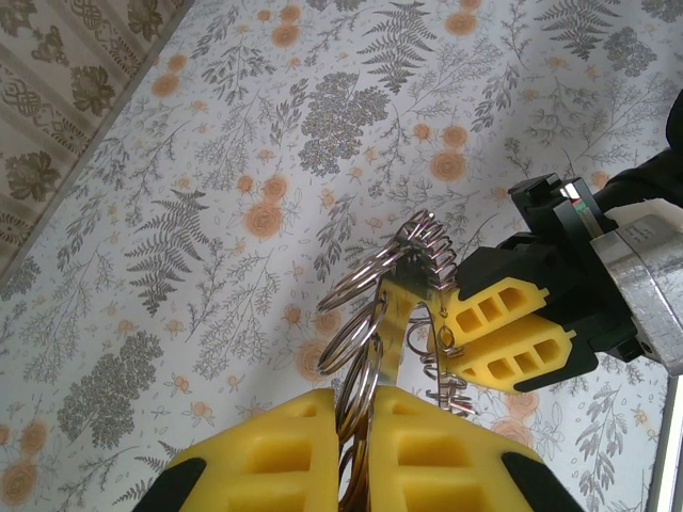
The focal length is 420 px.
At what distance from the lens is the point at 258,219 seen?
486 millimetres

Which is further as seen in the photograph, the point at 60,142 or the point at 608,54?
the point at 60,142

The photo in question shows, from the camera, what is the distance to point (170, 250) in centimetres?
48.8

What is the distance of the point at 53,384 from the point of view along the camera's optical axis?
17.76 inches

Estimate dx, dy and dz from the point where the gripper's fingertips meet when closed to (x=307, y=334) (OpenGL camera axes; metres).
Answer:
(-0.040, -0.046, -0.338)

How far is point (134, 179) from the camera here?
1.740ft

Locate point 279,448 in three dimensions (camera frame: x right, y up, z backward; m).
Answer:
(-0.011, -0.033, -0.072)

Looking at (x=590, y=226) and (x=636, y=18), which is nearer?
(x=590, y=226)

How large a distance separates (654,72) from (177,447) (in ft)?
2.198

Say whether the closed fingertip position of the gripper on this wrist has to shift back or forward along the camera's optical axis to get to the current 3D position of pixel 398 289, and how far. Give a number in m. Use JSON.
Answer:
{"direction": "forward", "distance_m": 0.018}

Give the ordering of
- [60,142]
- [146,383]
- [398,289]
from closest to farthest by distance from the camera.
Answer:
[398,289] → [146,383] → [60,142]

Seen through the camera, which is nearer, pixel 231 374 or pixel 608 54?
pixel 231 374

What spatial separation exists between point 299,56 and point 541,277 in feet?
1.622

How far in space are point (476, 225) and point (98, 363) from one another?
438mm

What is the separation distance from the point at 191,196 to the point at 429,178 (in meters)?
0.287

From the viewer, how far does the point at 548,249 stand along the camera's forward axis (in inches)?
7.43

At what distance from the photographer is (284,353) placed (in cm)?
42.8

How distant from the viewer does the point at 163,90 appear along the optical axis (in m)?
0.576

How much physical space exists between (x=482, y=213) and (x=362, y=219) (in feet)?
0.431

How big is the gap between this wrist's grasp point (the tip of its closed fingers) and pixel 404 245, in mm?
49

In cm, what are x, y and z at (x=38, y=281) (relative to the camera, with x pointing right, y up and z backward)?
(-37.1, -3.0, -49.9)

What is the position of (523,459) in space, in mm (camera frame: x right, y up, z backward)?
(27, -30, -62)

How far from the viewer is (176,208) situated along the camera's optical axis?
506 millimetres

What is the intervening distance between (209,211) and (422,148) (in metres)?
0.263

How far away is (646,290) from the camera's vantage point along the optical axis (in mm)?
124

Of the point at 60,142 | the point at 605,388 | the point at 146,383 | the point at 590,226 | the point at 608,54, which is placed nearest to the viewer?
the point at 590,226

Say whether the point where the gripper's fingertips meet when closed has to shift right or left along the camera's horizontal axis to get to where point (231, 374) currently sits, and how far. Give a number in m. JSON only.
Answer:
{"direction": "left", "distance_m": 0.120}
